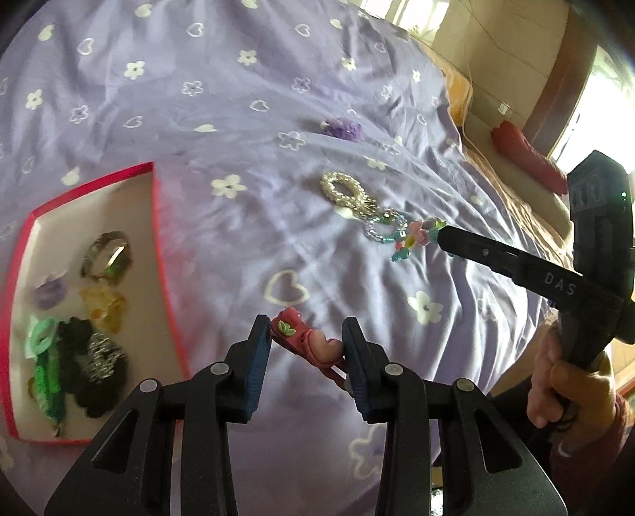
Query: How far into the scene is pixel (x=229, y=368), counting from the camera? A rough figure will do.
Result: 8 cm
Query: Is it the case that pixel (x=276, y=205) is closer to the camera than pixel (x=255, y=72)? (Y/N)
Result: Y
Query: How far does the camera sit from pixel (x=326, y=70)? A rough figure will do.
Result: 44 cm
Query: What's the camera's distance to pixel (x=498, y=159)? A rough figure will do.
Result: 84 cm
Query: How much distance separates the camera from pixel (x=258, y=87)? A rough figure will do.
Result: 42 cm
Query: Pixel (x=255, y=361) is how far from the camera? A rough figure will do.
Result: 9 cm
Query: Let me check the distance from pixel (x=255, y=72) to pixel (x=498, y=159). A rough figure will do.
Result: 114 cm
